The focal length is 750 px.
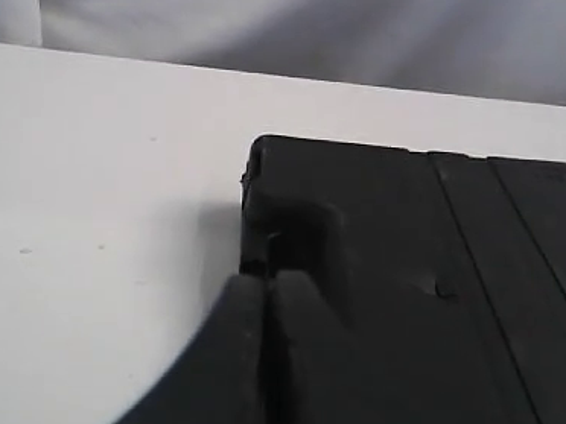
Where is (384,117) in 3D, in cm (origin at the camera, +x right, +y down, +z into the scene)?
(8.6, -8.1, 63.8)

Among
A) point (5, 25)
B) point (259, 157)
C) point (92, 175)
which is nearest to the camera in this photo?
point (259, 157)

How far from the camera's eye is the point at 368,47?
0.902 metres

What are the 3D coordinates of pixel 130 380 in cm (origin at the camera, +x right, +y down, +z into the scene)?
(-7.4, 8.1, 36.6)

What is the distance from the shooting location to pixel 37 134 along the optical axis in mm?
548

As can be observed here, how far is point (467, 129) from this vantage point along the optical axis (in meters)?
0.636

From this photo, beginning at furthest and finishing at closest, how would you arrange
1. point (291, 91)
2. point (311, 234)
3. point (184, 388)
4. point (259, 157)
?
point (291, 91)
point (259, 157)
point (311, 234)
point (184, 388)

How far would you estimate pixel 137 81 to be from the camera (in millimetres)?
642

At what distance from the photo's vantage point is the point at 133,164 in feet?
1.730

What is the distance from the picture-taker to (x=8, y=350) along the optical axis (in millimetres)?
372

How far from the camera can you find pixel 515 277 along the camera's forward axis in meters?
0.378

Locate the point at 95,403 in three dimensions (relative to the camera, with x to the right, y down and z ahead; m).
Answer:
(-0.087, 0.088, 0.352)

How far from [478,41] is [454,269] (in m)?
0.589

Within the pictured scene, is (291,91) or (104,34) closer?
(291,91)

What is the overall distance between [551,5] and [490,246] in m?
0.570

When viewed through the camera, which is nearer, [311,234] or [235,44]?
[311,234]

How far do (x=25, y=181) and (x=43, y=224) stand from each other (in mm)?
52

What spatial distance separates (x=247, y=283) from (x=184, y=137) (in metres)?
0.467

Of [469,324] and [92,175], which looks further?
[92,175]

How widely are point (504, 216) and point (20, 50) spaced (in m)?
0.459

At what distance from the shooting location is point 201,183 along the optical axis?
51.9 centimetres

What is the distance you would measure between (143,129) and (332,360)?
50.3 centimetres

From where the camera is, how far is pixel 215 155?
55.2cm
